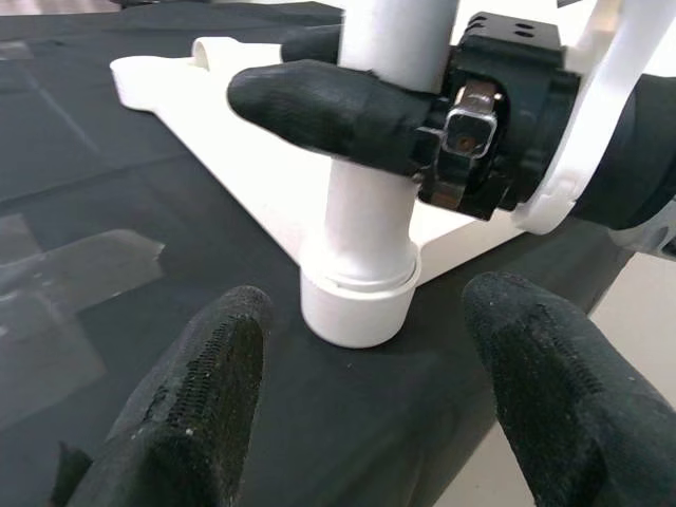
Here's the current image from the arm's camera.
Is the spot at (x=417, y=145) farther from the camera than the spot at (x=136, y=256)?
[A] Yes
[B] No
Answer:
B
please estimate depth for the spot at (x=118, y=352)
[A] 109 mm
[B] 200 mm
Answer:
B
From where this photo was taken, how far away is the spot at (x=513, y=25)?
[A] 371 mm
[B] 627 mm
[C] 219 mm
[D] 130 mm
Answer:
D
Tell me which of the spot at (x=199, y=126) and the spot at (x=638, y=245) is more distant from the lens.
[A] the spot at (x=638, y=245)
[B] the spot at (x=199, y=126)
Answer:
B
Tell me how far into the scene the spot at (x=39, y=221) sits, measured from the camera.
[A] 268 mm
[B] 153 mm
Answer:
A
